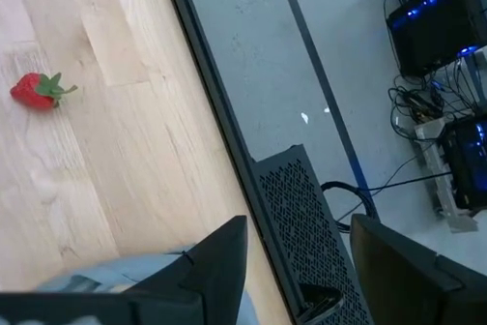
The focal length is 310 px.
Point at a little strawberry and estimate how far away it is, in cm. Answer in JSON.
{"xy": [38, 93], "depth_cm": 28.6}
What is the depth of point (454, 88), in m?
2.163
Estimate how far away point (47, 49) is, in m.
0.323
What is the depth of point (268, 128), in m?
1.529
